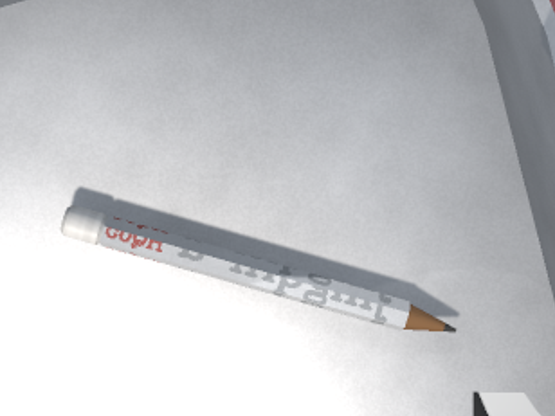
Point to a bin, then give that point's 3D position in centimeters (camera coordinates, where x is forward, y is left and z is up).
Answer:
[215, 125], at (25.7, 1.6, 2.1)

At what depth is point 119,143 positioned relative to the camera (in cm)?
25.8

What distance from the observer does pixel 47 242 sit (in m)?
0.263

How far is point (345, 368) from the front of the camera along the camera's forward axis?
27.0 cm

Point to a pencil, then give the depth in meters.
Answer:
(245, 271), 0.257 meters

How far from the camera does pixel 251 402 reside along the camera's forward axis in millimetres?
272

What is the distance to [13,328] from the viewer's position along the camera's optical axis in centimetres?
26.8

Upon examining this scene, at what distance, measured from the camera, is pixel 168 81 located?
25.5cm
